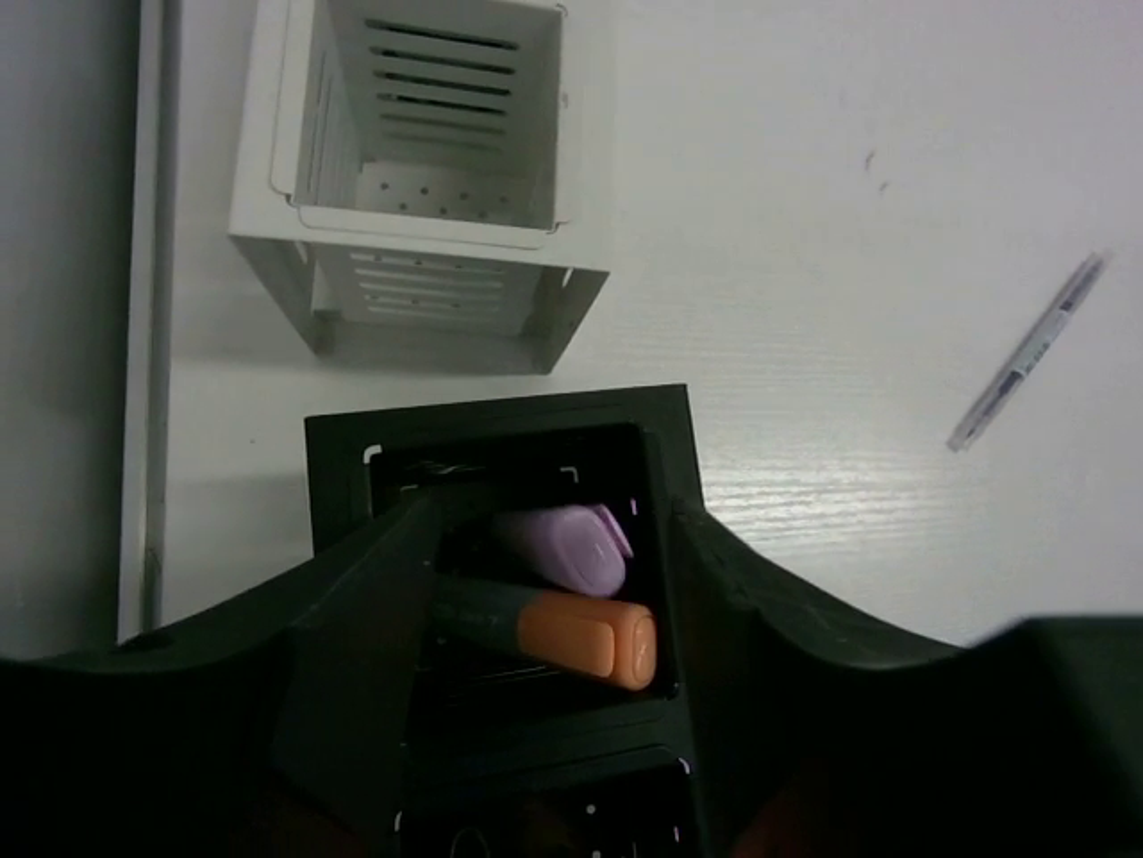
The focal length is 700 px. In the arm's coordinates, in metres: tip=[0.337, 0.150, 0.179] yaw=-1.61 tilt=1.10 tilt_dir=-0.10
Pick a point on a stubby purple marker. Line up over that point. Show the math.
Stubby purple marker: at (568, 547)
Going straight down, the gripper lands at: (532, 536)
Offset right in the image ≈ 0.010 m
Offset up in the image ≈ -0.004 m
Image right, in the arm's axes = (cos(yaw), sin(yaw)) = (cos(-1.61), sin(-1.61)) = (-0.039, -0.999)
Image up, in the arm's axes = (-sin(yaw), cos(yaw)) = (0.999, -0.039)
Move = offset right × image right + offset up × image up = 0.010 × (-0.039, -0.999) + (-0.004) × (0.999, -0.039) = (-0.004, -0.010) m
Target = tip + move = (0.337, 0.150) + (-0.004, -0.010) = (0.333, 0.140) m
Length of the move = √((-0.004)² + (-0.010)²) = 0.011 m
Already lined up (within 0.02 m)? 0.011 < 0.02, so yes
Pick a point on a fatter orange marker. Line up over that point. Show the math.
Fatter orange marker: at (575, 637)
Going straight down, the gripper lands at: (532, 536)
Offset right in the image ≈ 0.012 m
Offset up in the image ≈ -0.028 m
Image right, in the arm's axes = (cos(yaw), sin(yaw)) = (cos(-1.61), sin(-1.61)) = (-0.039, -0.999)
Image up, in the arm's axes = (-sin(yaw), cos(yaw)) = (0.999, -0.039)
Move = offset right × image right + offset up × image up = 0.012 × (-0.039, -0.999) + (-0.028) × (0.999, -0.039) = (-0.028, -0.011) m
Target = tip + move = (0.337, 0.150) + (-0.028, -0.011) = (0.309, 0.139) m
Length of the move = √((-0.028)² + (-0.011)²) = 0.030 m
Already lined up (within 0.02 m)? 0.030 ≥ 0.02, so no
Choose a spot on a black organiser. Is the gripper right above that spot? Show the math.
Black organiser: at (500, 426)
Going straight down, the gripper lands at: (532, 536)
Offset right in the image ≈ -0.010 m
Offset up in the image ≈ 0.029 m
Image right, in the arm's axes = (cos(yaw), sin(yaw)) = (cos(-1.61), sin(-1.61)) = (-0.039, -0.999)
Image up, in the arm's axes = (-sin(yaw), cos(yaw)) = (0.999, -0.039)
Move = offset right × image right + offset up × image up = -0.010 × (-0.039, -0.999) + 0.029 × (0.999, -0.039) = (0.029, 0.009) m
Target = tip + move = (0.337, 0.150) + (0.029, 0.009) = (0.366, 0.159) m
Length of the move = √(0.029² + 0.009²) = 0.030 m
Lined up (within 0.02 m)? 0.030 ≥ 0.02, so no
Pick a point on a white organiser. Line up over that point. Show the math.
White organiser: at (429, 286)
Going straight down, the gripper lands at: (532, 536)
Offset right in the image ≈ -0.036 m
Offset up in the image ≈ 0.090 m
Image right, in the arm's axes = (cos(yaw), sin(yaw)) = (cos(-1.61), sin(-1.61)) = (-0.039, -0.999)
Image up, in the arm's axes = (-sin(yaw), cos(yaw)) = (0.999, -0.039)
Move = offset right × image right + offset up × image up = -0.036 × (-0.039, -0.999) + 0.090 × (0.999, -0.039) = (0.091, 0.032) m
Target = tip + move = (0.337, 0.150) + (0.091, 0.032) = (0.428, 0.182) m
Length of the move = √(0.091² + 0.032²) = 0.096 m
Already lined up (within 0.02 m)? 0.096 ≥ 0.02, so no
